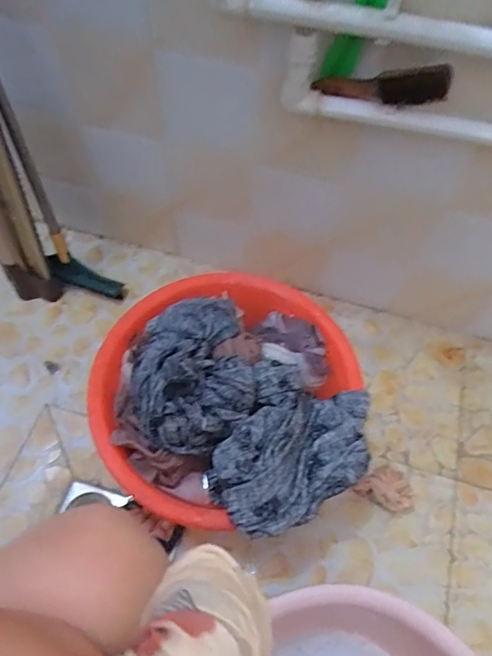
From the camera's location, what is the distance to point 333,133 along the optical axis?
62.9 centimetres

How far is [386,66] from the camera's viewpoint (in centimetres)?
52.0

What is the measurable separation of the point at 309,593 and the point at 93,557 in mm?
338

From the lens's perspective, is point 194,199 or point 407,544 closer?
point 407,544

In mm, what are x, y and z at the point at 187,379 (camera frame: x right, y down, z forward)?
(-76, 68, 609)

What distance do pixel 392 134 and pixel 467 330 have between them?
44.8 cm

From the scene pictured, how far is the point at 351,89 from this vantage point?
1.861 ft

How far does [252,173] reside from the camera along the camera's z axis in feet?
2.42

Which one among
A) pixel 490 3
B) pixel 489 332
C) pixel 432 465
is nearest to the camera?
pixel 490 3

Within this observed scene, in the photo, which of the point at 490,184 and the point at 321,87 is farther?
the point at 490,184

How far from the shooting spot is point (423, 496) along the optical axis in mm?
740

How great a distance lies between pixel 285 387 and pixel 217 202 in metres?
0.35

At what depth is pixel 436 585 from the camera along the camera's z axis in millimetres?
676

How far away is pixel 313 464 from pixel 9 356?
1.773ft

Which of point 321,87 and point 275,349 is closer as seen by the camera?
point 321,87

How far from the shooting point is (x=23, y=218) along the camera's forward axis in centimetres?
71.0

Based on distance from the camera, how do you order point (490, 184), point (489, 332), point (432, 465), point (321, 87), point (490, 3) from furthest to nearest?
point (489, 332) > point (432, 465) > point (490, 184) > point (321, 87) > point (490, 3)

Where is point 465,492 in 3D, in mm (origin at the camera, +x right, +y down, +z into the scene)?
(351, 264, 747)

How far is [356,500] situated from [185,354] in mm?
366

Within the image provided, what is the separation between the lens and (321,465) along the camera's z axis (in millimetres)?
615

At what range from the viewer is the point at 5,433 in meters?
0.74

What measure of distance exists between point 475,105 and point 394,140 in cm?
11.3

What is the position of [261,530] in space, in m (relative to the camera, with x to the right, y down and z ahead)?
(0.018, 0.244, 0.561)
